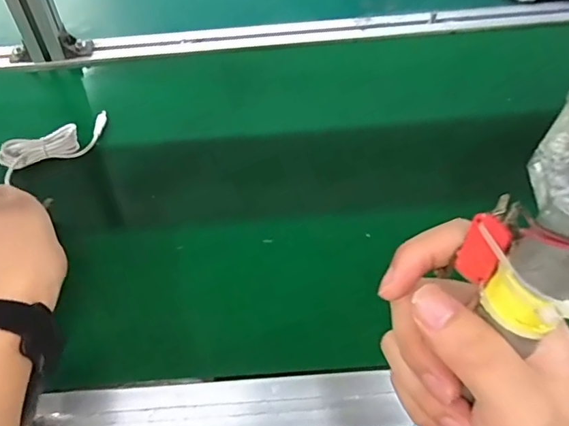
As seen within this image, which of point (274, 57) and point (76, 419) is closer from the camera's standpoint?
point (76, 419)

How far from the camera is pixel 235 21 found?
0.795 metres

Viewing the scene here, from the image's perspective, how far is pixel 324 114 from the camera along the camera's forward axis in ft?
2.225

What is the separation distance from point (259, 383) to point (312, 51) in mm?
420

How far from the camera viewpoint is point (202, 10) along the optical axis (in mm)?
789

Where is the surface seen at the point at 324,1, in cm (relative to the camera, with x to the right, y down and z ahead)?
(6.0, -32.2, 76.1)

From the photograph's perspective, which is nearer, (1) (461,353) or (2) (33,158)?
(1) (461,353)

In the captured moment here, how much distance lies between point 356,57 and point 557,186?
1.658ft

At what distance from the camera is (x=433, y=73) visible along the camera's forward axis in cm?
65.2

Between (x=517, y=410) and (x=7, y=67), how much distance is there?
0.648 m

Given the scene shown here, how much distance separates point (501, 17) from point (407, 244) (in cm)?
54.5

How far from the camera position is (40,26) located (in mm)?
559

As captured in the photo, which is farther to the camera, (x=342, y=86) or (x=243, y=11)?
(x=243, y=11)

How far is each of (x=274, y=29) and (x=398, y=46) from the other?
0.158m

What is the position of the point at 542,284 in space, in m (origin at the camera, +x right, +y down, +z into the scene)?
(0.086, 0.024, 0.182)

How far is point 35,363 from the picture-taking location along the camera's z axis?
0.972ft

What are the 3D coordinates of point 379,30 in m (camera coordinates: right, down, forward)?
(0.119, -0.234, 0.647)

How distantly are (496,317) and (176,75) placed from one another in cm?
54.9

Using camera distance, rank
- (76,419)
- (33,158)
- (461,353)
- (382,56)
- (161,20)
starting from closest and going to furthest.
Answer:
(461,353) < (76,419) < (33,158) < (382,56) < (161,20)

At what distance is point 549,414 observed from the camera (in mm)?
200

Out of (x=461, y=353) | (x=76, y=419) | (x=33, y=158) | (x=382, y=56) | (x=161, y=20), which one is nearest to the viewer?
(x=461, y=353)

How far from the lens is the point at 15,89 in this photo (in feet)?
2.033

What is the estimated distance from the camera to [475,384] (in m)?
0.198
